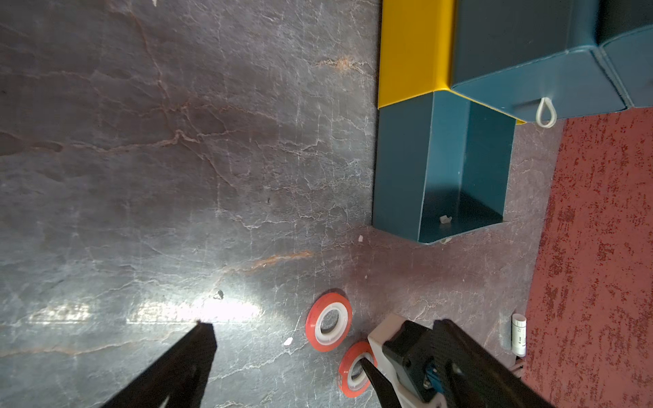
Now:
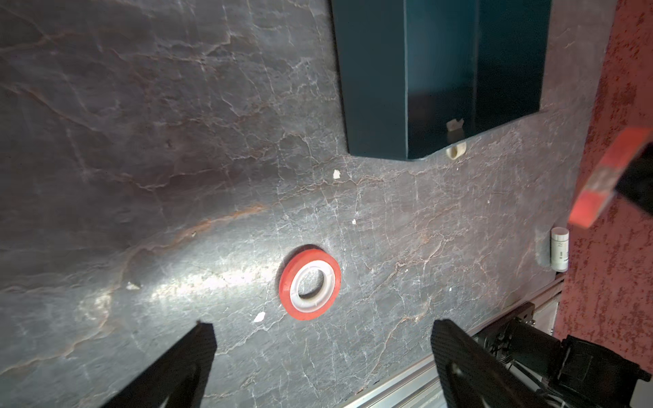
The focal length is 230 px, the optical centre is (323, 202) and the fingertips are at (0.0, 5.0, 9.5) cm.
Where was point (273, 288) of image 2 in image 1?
[303, 319]
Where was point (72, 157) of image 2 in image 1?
[215, 201]
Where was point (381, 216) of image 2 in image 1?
[385, 276]
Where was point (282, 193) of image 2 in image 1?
[324, 246]
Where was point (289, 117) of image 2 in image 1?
[339, 195]
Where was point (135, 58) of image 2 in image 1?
[265, 148]
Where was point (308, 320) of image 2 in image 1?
[322, 352]
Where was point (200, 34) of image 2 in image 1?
[302, 138]
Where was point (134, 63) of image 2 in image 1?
[264, 150]
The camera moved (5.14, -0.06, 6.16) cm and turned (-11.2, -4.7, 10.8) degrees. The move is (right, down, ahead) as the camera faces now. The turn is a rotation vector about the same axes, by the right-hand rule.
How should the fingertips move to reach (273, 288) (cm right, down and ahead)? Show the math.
In image 1: (303, 319)
Lens distortion: small
Without the rotation = (303, 319) rotated by (11.2, 4.7, -10.8) degrees = (339, 267)
Disparity in x = 339 - 273 = 66 px
Pixels from centre = 339 - 323 = 16 px
Depth = (focal length · move right - pixels from centre · move ahead) / disparity = (230 · 5.14 - 16 · 6.16) / 66 = (1182.2 - 98.56) / 66 = 1083.64 / 66 = 16.4 cm
Right of the camera ≈ -3.6 cm
Down from the camera ≈ 5.8 cm
From the fingertips = (right, down, depth) - fingertips = (-3.6, 5.8, 16.4) - (0.0, 5.0, 9.5) = (-3.6, 0.8, 6.9) cm
Would closing now pinch that exact spot? no
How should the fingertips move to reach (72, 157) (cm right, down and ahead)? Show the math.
In image 1: (215, 201)
Lens distortion: small
Without the rotation = (215, 201) rotated by (11.2, 4.7, -10.8) degrees = (234, 175)
Disparity in x = 234 - 72 = 162 px
Pixels from centre = 234 - 323 = -89 px
Depth = (focal length · move right - pixels from centre · move ahead) / disparity = (230 · 5.14 - (-89) · 6.16) / 162 = (1182.2 - (-548.24)) / 162 = 1730.44 / 162 = 10.7 cm
Right of the camera ≈ -11.8 cm
Down from the camera ≈ -2.0 cm
From the fingertips = (right, down, depth) - fingertips = (-11.8, -2.0, 10.7) - (0.0, 5.0, 9.5) = (-11.8, -7.0, 1.2) cm
Would closing now pinch that exact spot? no
